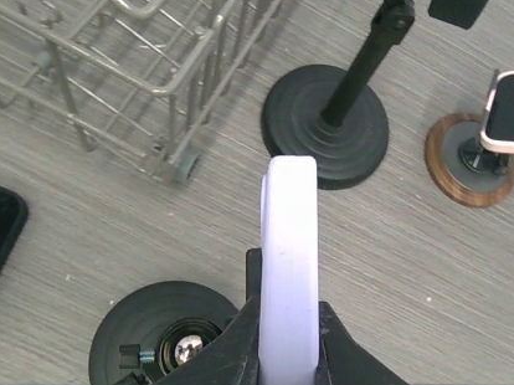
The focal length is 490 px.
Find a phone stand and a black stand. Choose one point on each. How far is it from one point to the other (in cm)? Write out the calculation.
Phone stand: at (476, 176), depth ≈ 43.4 cm
Black stand: at (324, 114), depth ≈ 39.5 cm
Offset in the image plane ≈ 14.5 cm
Depth offset = 43.4 - 39.5 = 3.9 cm
Straight-line distance = √(offset in the image plane² + depth offset²) = √(14.5² + 3.9²) = 15.0 cm
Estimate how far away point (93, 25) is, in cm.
38.7
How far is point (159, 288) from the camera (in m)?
0.341
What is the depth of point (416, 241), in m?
0.415
